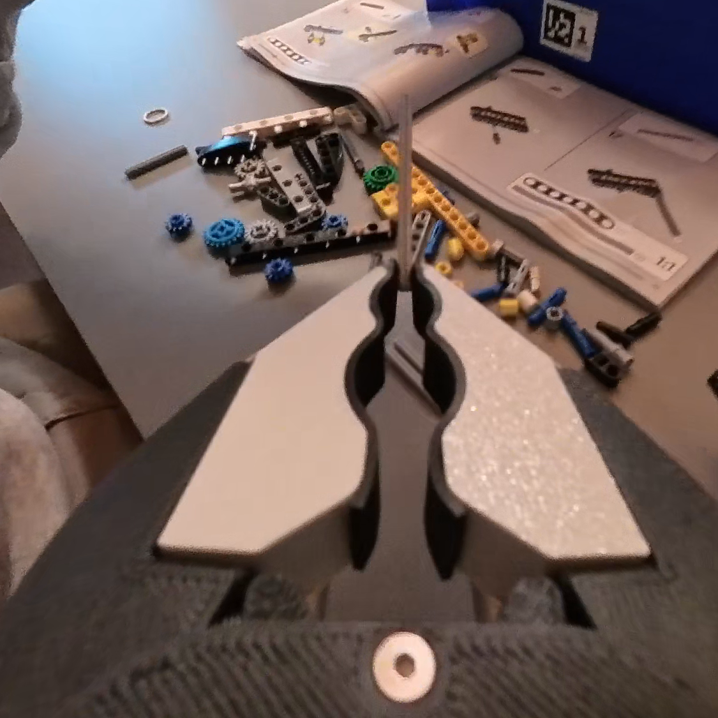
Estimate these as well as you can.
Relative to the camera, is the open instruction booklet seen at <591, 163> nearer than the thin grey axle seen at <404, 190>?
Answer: no
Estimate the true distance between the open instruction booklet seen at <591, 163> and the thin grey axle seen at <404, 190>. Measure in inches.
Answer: 6.6 in
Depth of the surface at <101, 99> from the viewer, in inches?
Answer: 14.8 in
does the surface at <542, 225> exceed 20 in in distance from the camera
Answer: no
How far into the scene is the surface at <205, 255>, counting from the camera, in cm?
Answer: 27.3 cm
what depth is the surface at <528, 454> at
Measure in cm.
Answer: 7.7 cm
